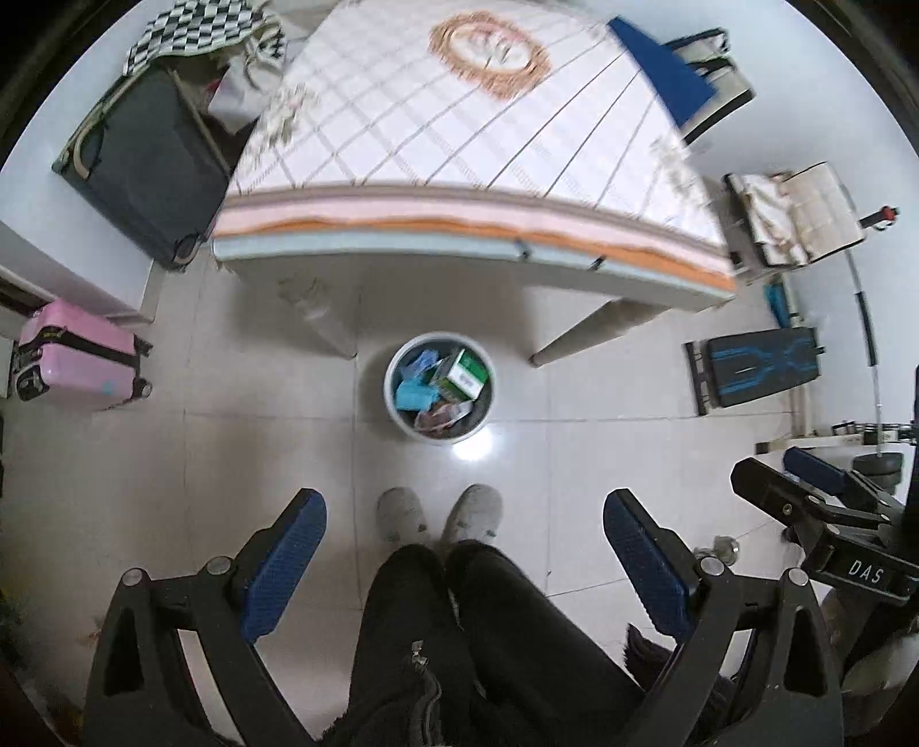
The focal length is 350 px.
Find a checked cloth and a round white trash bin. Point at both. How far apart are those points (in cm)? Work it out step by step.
Checked cloth: pixel (459, 115), depth ≈ 28.8 cm
Round white trash bin: pixel (397, 368), depth ≈ 72.4 cm
Difference across the image ≈ 27.7 cm
Depth difference = 72.4 − 28.8 = 43.6 cm
Total distance = √(difference across the image² + depth difference²) = √(27.7² + 43.6²) = 51.7 cm
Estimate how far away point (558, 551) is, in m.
0.848
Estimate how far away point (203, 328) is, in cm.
78.7
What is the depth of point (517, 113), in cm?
30.1
